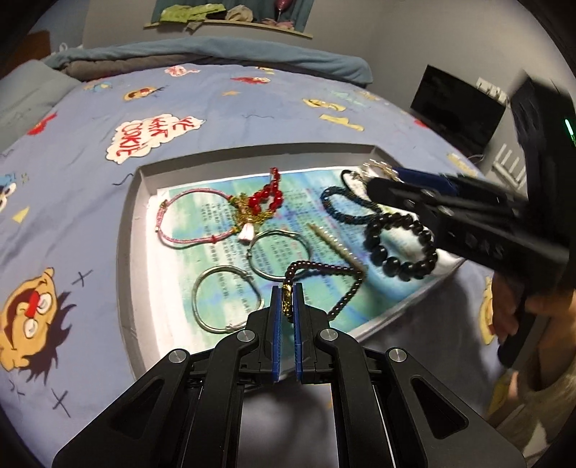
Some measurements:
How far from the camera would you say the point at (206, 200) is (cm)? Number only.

19.2

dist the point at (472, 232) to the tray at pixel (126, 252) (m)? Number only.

0.192

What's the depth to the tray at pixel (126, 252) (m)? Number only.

0.117

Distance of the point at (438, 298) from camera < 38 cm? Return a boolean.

True

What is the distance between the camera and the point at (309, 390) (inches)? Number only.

4.3

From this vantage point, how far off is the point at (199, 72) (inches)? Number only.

23.0

